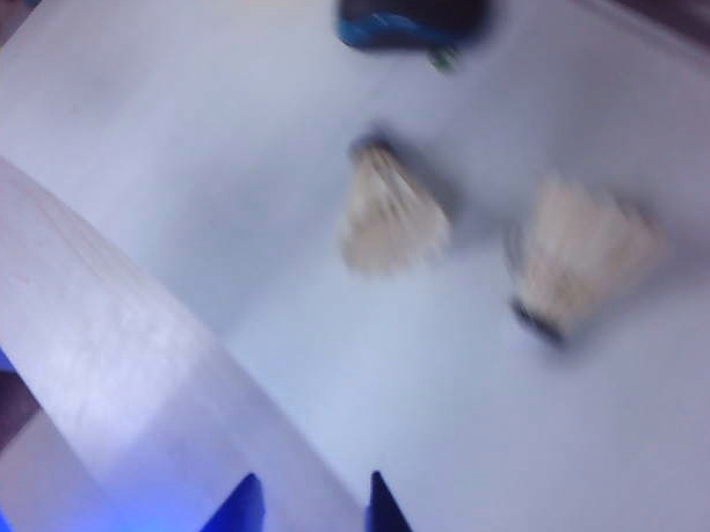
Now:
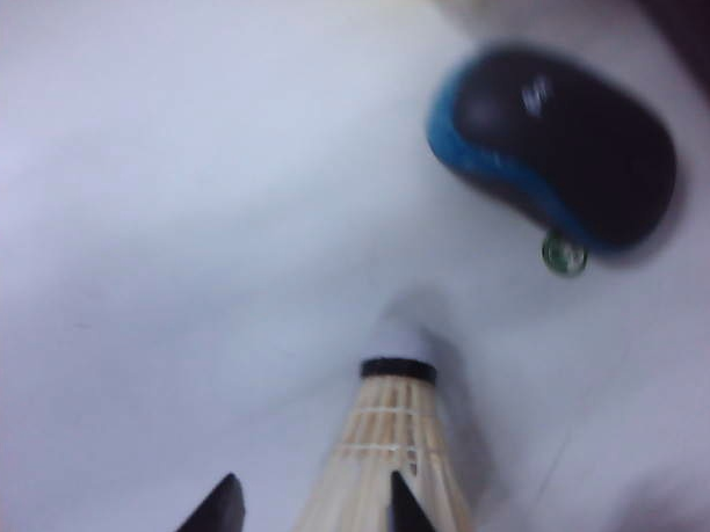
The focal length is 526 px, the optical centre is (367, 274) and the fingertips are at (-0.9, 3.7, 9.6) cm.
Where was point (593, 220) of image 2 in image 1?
[440, 25]
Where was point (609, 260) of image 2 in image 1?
[475, 51]
